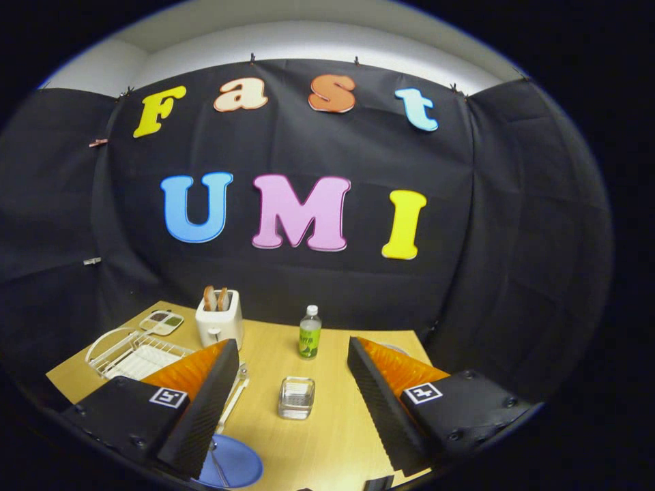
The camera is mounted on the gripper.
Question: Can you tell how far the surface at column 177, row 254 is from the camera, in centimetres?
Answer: Around 78.6 centimetres.

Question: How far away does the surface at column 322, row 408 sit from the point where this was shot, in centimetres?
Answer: 38.5 centimetres or so.

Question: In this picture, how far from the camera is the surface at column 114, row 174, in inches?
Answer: 26.5 inches, roughly.

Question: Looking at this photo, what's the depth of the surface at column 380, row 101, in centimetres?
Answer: The depth is 73.9 centimetres.

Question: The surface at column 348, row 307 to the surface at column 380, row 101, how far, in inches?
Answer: I get 39.9 inches.

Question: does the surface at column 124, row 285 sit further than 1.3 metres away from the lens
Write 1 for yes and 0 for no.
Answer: 0

